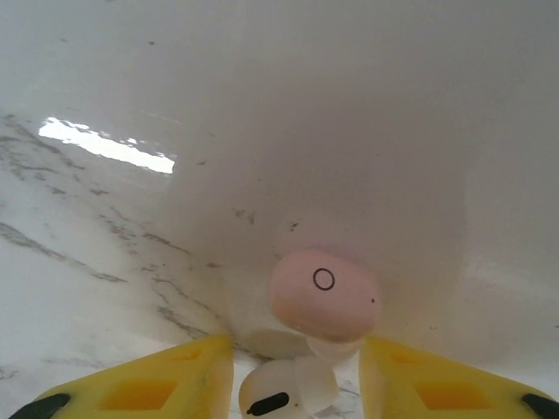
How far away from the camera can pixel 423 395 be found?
0.07 metres

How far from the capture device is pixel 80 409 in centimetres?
6.1

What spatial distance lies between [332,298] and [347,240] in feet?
0.04

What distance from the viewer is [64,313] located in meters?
0.10

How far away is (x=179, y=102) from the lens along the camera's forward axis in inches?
2.53

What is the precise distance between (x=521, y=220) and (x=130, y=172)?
0.07 meters

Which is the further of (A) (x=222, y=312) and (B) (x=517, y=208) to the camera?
(A) (x=222, y=312)

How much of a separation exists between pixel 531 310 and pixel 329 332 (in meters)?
0.05

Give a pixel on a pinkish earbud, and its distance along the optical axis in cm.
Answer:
(326, 294), 6.7 cm

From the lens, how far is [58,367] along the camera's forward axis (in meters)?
0.11

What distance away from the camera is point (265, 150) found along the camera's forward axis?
67mm

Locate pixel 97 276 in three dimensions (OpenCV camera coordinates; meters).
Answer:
(-0.040, 0.015, 0.087)

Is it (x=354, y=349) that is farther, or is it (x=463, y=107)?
(x=354, y=349)

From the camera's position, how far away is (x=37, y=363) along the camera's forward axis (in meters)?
0.11

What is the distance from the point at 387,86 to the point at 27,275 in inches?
3.39

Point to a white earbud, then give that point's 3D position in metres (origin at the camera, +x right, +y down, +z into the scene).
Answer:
[280,392], at (0.000, 0.041, 0.087)

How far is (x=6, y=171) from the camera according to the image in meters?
0.07

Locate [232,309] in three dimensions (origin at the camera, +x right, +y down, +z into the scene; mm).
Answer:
(-10, 22, 88)
